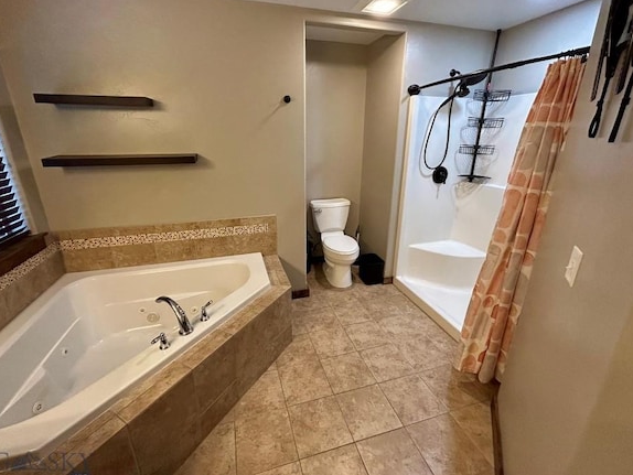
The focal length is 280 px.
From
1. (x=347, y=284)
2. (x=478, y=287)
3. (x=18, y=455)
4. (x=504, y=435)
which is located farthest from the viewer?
(x=347, y=284)

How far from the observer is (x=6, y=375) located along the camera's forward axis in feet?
4.32

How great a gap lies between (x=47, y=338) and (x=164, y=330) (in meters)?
0.60

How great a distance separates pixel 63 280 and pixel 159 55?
1.61 m

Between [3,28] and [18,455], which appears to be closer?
[18,455]

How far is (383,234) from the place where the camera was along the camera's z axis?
2802 millimetres

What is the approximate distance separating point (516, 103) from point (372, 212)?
4.88ft

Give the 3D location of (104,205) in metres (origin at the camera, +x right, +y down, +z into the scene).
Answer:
(-1.47, -0.23, 1.94)

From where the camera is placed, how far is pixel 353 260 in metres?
2.63

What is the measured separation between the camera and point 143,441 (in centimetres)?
115

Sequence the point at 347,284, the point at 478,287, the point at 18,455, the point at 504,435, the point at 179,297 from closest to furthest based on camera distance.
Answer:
the point at 18,455
the point at 504,435
the point at 478,287
the point at 179,297
the point at 347,284

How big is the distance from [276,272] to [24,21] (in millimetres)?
2057

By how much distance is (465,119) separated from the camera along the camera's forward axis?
2467 millimetres

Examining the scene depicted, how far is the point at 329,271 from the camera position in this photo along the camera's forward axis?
2.86 m

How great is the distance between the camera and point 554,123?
1.34 metres

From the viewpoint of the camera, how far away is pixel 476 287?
166 centimetres

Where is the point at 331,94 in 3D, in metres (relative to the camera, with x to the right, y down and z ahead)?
(0.15, -1.43, 2.77)

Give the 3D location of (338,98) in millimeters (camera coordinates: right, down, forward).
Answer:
(216, -1402, 2801)

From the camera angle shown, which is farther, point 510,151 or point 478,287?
point 510,151

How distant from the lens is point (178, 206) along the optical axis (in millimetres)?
2086

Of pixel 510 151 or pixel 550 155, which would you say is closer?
pixel 550 155

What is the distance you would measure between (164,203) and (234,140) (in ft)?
2.25

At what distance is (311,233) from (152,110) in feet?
6.13
